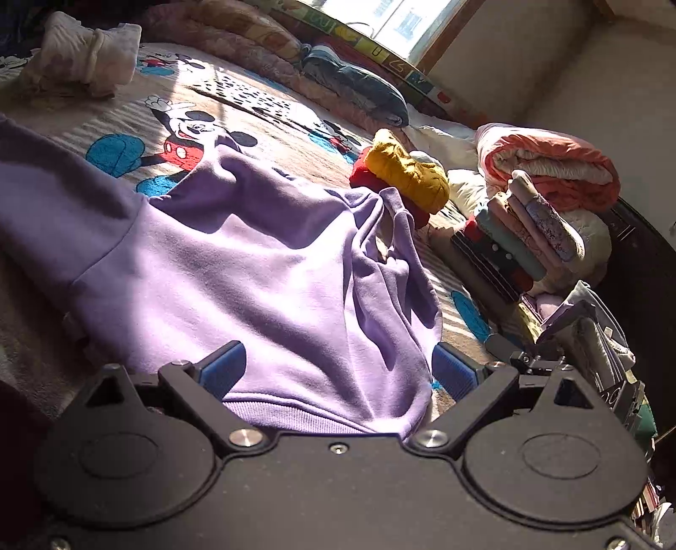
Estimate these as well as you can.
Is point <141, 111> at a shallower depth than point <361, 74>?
yes
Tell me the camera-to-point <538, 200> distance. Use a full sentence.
The camera is separated from point <538, 200> by 0.479 m.
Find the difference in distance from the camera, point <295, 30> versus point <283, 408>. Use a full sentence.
With point <283, 408> set to zero depth, point <295, 30> sits at 1.083 m.
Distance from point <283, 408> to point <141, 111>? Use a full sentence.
The estimated distance from point <283, 408> to point <141, 111> is 0.501 m.
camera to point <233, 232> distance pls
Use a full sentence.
The depth of point <233, 232> is 0.309 m.
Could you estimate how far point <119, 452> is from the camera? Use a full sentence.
Point <119, 452> has a depth from the camera of 0.046 m.
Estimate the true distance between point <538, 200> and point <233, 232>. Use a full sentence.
The distance from point <538, 200> to point <233, 232> is 0.509 m.
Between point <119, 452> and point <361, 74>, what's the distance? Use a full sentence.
From point <119, 452> to point <361, 74> it is 1.478 m.
